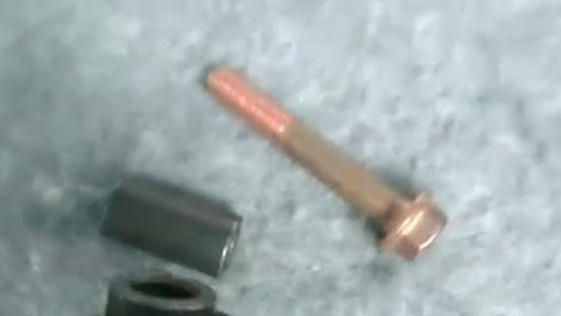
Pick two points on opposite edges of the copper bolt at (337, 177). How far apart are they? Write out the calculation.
Actual size ≈ 7.2 cm
Endpoints: (207, 91), (434, 241)
Apparent size = √((434 - 207)² + (241 - 91)²) = 272 px
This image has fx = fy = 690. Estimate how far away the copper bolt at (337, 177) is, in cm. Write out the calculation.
Depth = focal length · actual size / apparent size = 690 · 7.2 / 272 = 18.3 cm
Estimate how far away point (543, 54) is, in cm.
18.9
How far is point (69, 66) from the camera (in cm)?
20.2
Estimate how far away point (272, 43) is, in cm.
19.7
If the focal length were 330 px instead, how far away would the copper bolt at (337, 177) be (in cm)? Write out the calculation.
Depth = focal length · actual size / apparent size = 330 · 7.2 / 272 = 8.7 cm
